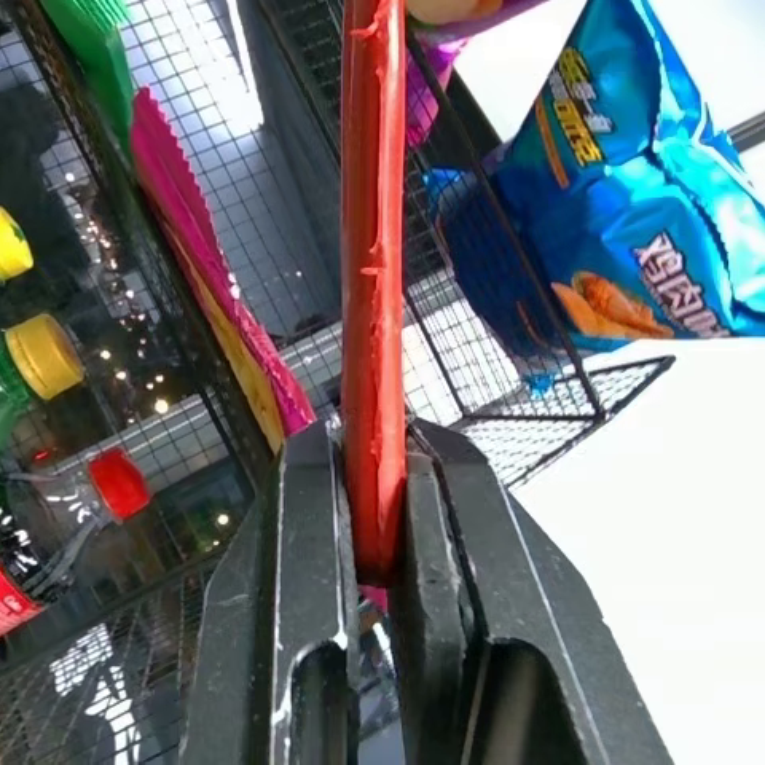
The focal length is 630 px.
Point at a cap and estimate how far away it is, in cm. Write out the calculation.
Position in the image: (45, 357)
Edges: (27, 322), (61, 390)
Apparent size = √((61 - 27)² + (390 - 322)²) = 76 px
Actual size ≈ 2.9 cm
Depth = focal length × actual size / apparent size = 630 × 2.9 / 76 = 24.0 cm
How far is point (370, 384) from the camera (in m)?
0.07
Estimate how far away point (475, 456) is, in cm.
8.0
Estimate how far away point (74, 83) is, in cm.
19.2
